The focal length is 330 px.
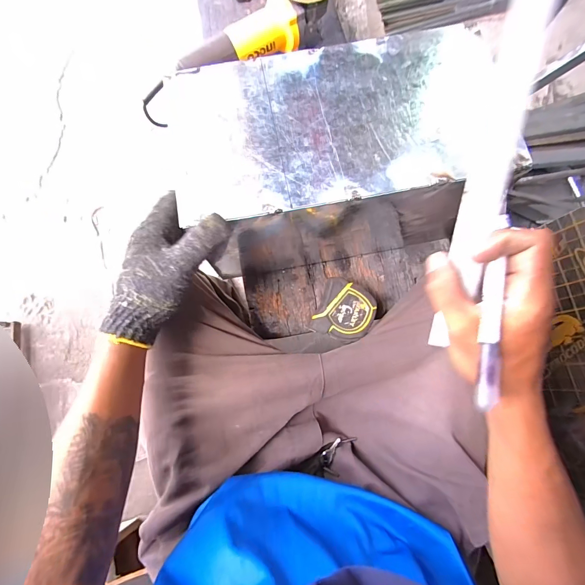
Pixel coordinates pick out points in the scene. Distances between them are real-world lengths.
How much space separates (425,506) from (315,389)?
0.186 meters

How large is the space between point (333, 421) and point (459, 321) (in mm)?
262

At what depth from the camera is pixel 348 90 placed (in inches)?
13.44

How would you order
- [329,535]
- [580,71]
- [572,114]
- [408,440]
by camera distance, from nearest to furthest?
1. [329,535]
2. [408,440]
3. [572,114]
4. [580,71]

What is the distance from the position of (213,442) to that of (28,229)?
0.981 metres

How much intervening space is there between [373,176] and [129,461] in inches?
13.75

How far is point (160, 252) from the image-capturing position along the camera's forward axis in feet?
1.004

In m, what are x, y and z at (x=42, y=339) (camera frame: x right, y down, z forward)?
(-0.674, 0.128, 0.886)

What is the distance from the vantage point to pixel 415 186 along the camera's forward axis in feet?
1.039

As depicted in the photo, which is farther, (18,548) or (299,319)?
(18,548)

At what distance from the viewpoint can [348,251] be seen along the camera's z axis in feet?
1.639

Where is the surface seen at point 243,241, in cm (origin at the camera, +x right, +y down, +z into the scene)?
(-7.5, -7.8, 50.2)

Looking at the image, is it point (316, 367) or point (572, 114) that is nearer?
point (316, 367)

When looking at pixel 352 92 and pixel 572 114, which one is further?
pixel 572 114

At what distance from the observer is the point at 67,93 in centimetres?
107.1

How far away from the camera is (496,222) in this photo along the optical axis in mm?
258

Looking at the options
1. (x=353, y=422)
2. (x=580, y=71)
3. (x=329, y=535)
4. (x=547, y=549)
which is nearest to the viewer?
(x=547, y=549)

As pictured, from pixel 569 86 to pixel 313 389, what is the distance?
1.752 meters

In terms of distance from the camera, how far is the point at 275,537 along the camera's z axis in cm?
30.1

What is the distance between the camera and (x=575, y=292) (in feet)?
2.072

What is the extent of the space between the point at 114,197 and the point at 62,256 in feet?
0.744

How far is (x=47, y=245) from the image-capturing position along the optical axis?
3.153ft

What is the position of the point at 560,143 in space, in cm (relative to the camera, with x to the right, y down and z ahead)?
(96.9, -53.7, 118.6)
